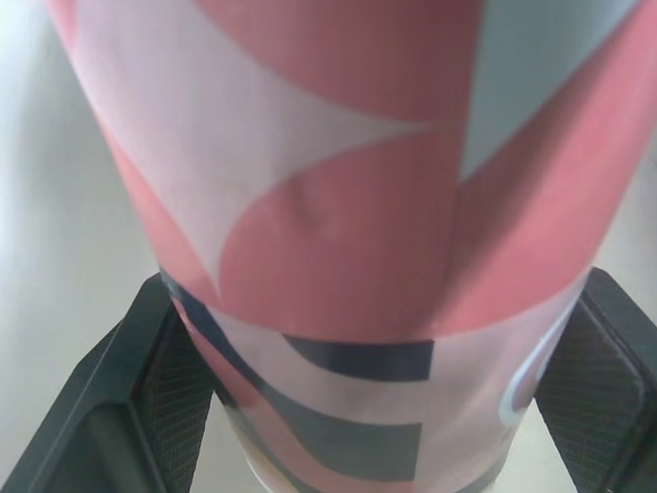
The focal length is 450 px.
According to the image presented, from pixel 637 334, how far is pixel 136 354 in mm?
68

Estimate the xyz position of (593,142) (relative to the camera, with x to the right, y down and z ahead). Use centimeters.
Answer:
(2.9, -1.1, 4.9)

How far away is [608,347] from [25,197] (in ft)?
0.57

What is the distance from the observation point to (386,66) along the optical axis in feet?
0.13

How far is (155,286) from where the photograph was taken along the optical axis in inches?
2.78

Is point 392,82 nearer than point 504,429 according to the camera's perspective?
Yes

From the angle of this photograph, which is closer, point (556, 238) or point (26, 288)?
point (556, 238)

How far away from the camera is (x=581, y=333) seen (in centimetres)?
6.6

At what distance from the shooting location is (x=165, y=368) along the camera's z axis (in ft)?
0.20

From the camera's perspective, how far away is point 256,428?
6.3cm

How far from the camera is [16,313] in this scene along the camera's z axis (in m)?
0.14

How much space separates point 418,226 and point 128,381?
41 mm

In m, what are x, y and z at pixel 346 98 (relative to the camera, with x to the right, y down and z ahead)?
(0.002, -0.013, 0.040)

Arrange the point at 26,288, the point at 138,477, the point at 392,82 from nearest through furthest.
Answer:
the point at 392,82, the point at 138,477, the point at 26,288

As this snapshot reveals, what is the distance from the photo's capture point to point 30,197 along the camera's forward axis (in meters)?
0.15

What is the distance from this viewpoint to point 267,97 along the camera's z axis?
0.134ft

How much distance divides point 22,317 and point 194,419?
0.10 m

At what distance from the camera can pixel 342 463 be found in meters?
0.06

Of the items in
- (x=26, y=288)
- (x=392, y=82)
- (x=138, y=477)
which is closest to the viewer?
(x=392, y=82)

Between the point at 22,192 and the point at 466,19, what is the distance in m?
0.17

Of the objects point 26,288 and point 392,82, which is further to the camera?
point 26,288

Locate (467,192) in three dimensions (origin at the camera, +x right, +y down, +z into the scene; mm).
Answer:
(14, -5, 46)
